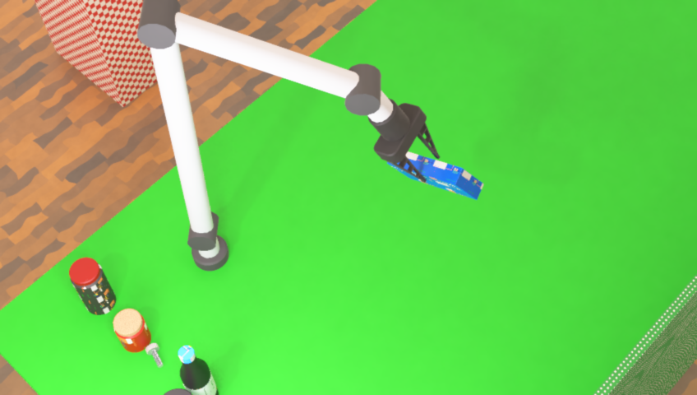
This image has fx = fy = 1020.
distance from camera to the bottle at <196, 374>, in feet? 6.7 feet.
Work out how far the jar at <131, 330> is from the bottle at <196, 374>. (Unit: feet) 0.7 feet.
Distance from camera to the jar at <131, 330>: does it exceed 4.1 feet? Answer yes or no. Yes.
